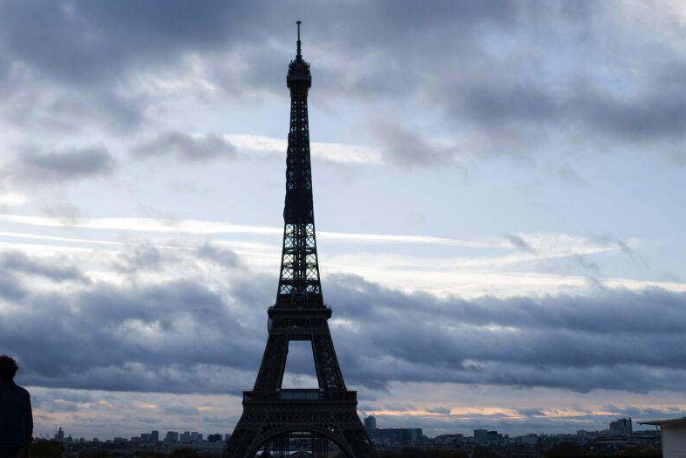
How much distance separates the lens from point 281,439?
72.3m

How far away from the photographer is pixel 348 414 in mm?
66048

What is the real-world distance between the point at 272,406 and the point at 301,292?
12.6 meters

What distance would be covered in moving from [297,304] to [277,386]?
861 cm

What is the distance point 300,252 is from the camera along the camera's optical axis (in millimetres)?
76491

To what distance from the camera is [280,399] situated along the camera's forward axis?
6709 cm

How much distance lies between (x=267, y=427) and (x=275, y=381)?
519 cm

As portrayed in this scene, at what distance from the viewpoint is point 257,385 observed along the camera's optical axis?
69025 mm

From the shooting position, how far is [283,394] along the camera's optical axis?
67868mm

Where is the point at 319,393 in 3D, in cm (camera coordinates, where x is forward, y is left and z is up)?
(6762, 210, -1454)

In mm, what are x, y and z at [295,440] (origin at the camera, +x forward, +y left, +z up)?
(76087, 4721, -21151)

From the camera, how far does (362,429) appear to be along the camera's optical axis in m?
65.2

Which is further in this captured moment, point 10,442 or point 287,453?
point 287,453

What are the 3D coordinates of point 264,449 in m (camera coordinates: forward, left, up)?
(31.70, 3.28, -9.24)

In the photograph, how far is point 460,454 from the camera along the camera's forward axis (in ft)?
261

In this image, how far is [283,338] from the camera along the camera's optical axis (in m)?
73.6

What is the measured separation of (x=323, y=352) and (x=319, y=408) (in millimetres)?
6863

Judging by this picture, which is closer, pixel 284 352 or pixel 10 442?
pixel 10 442

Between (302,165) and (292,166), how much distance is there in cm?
100

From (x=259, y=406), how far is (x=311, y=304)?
40.3 feet
